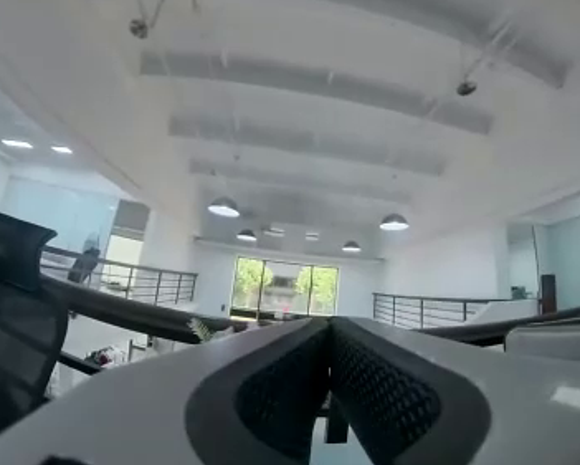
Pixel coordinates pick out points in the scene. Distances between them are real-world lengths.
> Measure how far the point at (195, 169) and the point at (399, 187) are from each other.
4.82 m.
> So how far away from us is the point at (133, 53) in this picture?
2.76 m.
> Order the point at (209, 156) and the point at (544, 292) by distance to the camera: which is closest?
The point at (544, 292).
